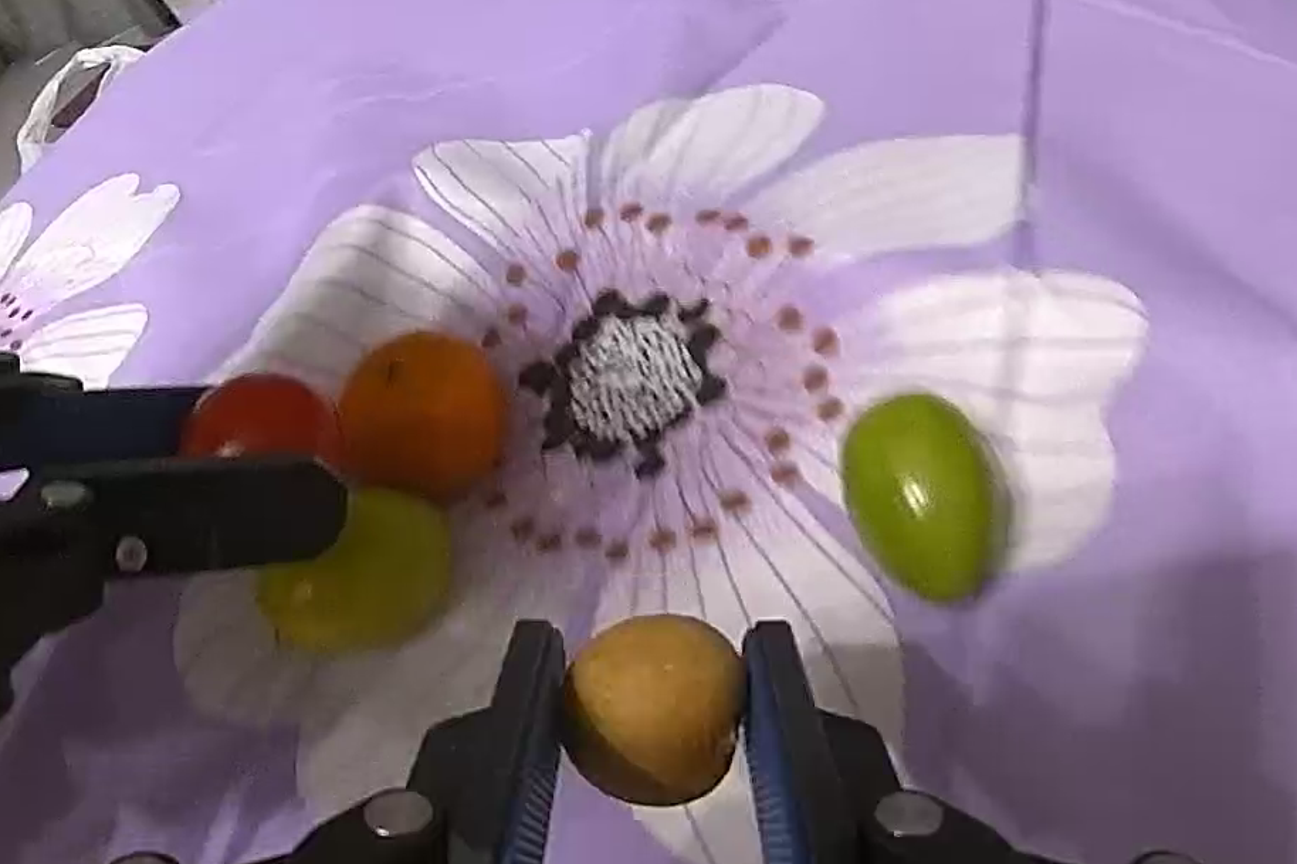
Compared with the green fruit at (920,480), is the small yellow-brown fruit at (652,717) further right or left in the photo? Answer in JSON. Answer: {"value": "left"}
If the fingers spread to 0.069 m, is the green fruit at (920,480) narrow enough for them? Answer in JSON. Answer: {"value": true}
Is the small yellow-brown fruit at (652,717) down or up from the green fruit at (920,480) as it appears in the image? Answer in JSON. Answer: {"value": "down"}
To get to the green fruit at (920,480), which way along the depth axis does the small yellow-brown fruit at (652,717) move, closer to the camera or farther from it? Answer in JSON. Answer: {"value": "farther"}
